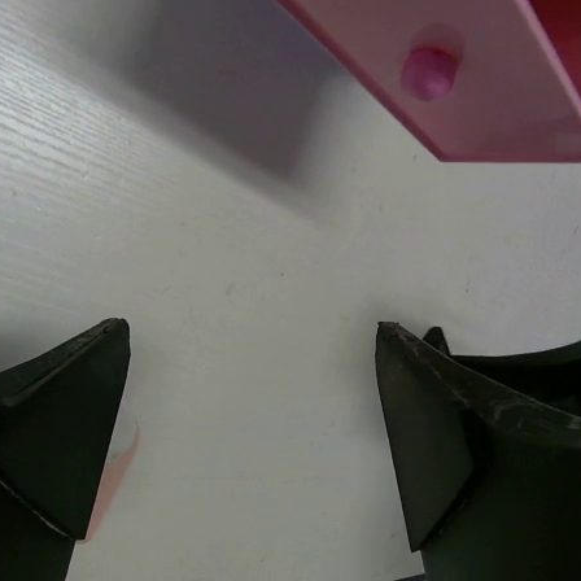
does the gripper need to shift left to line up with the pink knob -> no
